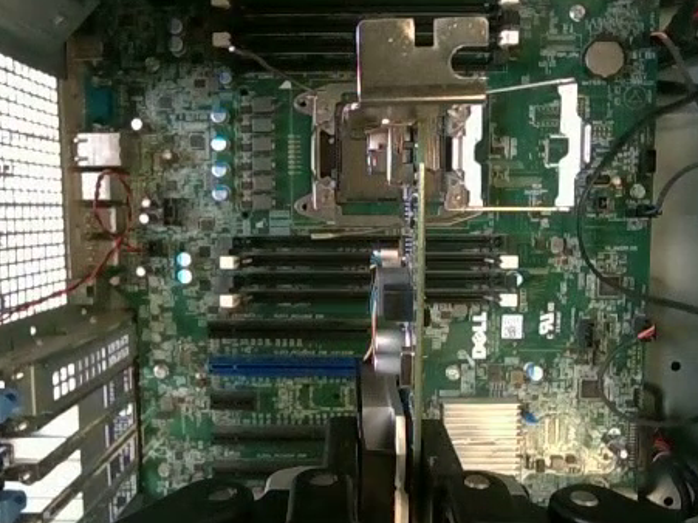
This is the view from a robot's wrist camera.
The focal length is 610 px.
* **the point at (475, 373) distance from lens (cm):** 34
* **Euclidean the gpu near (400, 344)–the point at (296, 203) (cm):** 19
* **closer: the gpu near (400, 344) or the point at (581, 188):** gpu near (400, 344)
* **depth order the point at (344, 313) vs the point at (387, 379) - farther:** point at (344, 313)
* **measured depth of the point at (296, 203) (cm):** 33
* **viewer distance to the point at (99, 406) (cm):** 29
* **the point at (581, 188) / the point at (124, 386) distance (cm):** 25
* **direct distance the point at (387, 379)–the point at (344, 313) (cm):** 19
